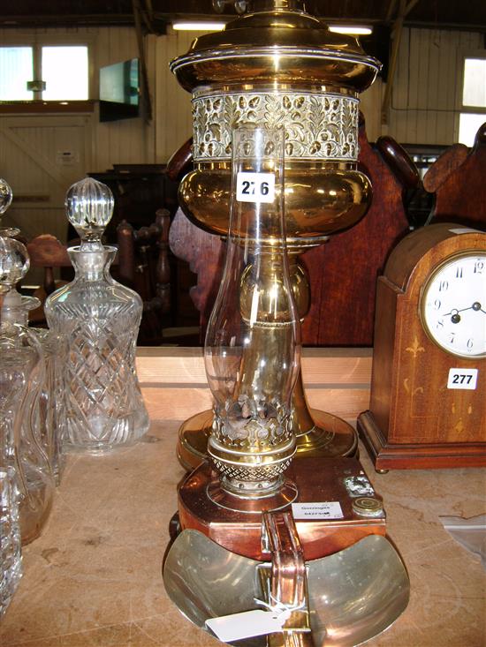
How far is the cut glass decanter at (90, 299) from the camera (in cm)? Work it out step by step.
Opposite edges: (72, 185), (118, 447)
Physical size ≈ 35.1 cm
Size in pixels = sqrt((118 - 72)^2 + (447 - 185)^2) = 266 px
Focal length ≈ 660 px
Distance = focal length * physical size / size in pixels = 660 * 35.1 / 266 = 87.1 cm
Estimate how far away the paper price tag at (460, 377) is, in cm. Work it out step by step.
Opposite edges: (447, 378), (477, 378)
Physical size ≈ 3.7 cm
Size in pixels = 477 - 447 = 30 px
Distance = focal length * physical size / size in pixels = 660 * 3.7 / 30 = 81.4 cm
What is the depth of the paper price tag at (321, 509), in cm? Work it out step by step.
Opposite edges: (292, 512), (342, 510)
Physical size ≈ 4.6 cm
Size in pixels = sqrt((342 - 292)^2 + (512 - 510)^2) = 50 px
Distance = focal length * physical size / size in pixels = 660 * 4.6 / 50 = 60.7 cm
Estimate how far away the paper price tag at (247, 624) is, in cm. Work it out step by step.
Opposite edges: (208, 629), (290, 612)
Physical size ≈ 6.7 cm
Size in pixels = sqrt((290 - 208)^2 + (629 - 612)^2) = 84 px
Distance = focal length * physical size / size in pixels = 660 * 6.7 / 84 = 52.6 cm
